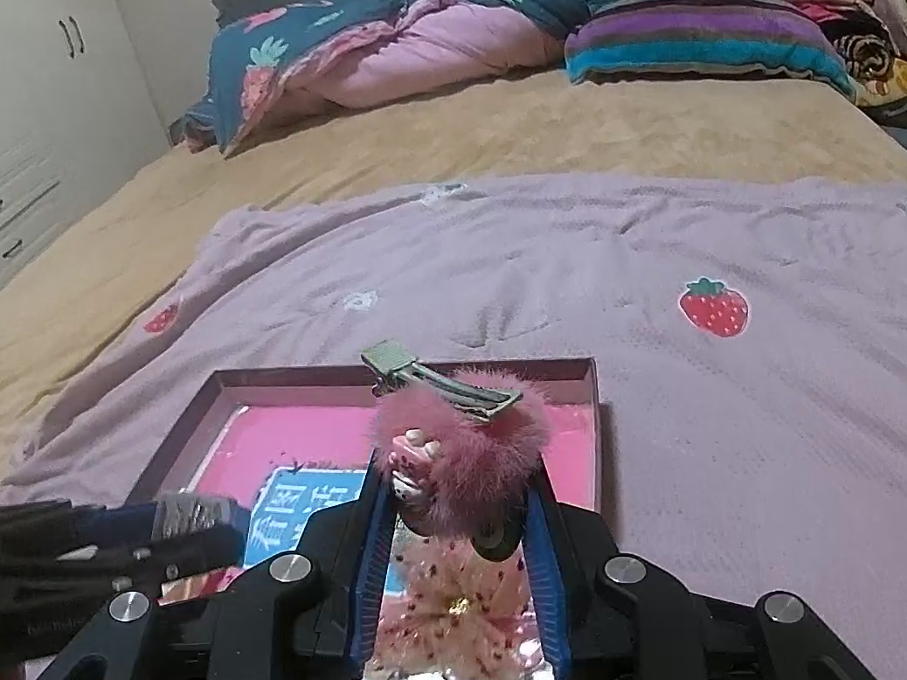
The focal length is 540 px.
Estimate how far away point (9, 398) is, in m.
0.560
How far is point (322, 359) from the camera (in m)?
0.443
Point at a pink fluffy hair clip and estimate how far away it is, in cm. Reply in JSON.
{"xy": [458, 471], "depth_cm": 9.9}
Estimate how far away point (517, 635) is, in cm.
21.8
